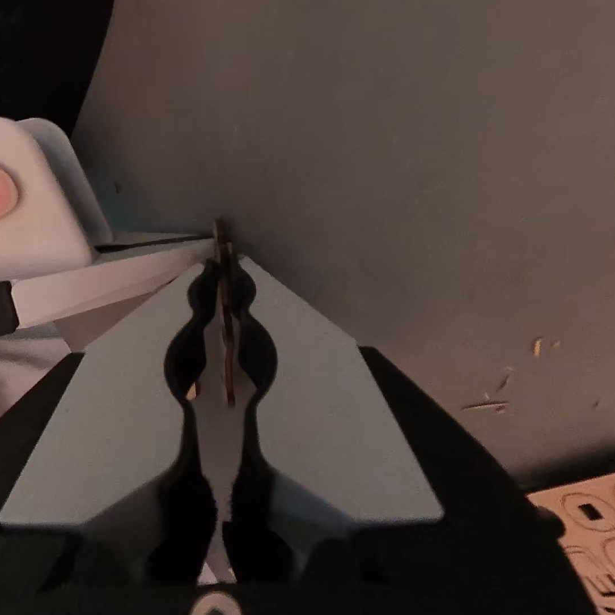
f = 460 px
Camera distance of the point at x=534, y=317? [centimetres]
around 11.6 cm

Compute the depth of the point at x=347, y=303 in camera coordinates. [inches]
around 5.5 in

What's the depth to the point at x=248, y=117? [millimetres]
around 133 mm

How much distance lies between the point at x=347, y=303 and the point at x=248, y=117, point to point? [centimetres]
around 6.2 cm

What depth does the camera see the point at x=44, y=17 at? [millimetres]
around 137 mm

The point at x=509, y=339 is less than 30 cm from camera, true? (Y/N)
Y

